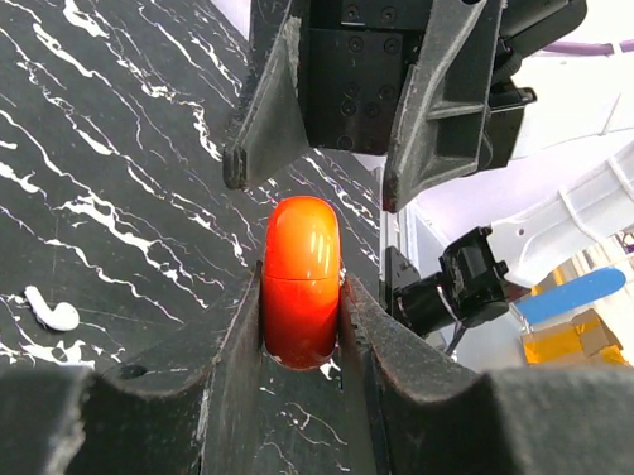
Operator: What's the camera depth reading for the spot at pixel (375, 335) in meters?
Robot: 0.093 m
Operator: Along the viewing direction, how far away is the spot at pixel (270, 274) in meters?
Robot: 0.124 m
Operator: How much distance separates the camera from the spot at pixel (460, 205) in meters?
Robot: 0.847 m
Operator: i need the depth for the spot at pixel (454, 25)
(in meters)
Robot: 0.154 m
Operator: How far into the scene is the spot at pixel (592, 191), counting from the camera in meters?
Robot: 0.442 m
